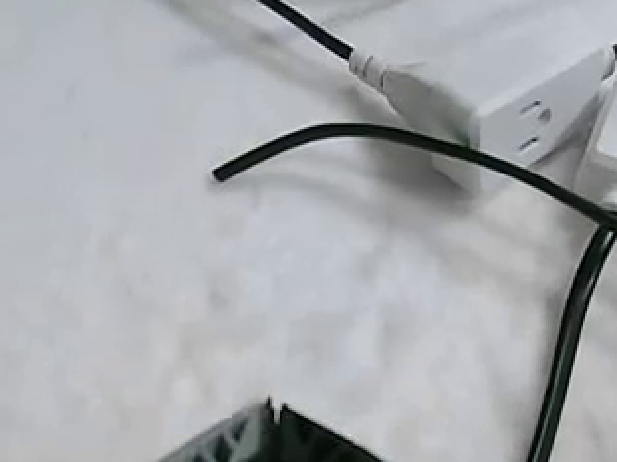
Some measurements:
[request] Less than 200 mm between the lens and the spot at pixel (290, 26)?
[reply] No.
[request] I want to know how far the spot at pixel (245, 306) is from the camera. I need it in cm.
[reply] The spot at pixel (245, 306) sits about 22.5 cm away.
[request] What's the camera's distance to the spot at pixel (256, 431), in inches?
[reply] I'd estimate 4.6 in.
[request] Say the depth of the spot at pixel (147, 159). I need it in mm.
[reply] It's about 259 mm away.
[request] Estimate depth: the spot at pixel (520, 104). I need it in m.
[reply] Close to 0.225 m.
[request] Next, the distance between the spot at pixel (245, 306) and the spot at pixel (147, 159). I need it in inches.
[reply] Roughly 2.4 in in a straight line.
